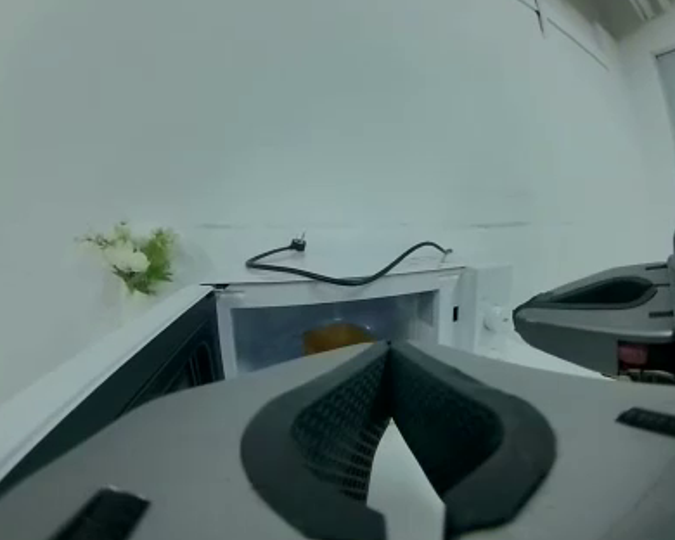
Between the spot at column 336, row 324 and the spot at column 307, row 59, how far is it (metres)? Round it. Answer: 0.67 m
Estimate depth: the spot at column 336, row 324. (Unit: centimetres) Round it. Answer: 61 cm
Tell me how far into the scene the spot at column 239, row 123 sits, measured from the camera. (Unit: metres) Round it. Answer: 0.55 m
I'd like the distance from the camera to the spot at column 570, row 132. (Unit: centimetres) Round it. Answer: 80 cm
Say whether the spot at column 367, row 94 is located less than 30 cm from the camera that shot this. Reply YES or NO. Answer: NO
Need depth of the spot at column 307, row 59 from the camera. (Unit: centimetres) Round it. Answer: 55 cm
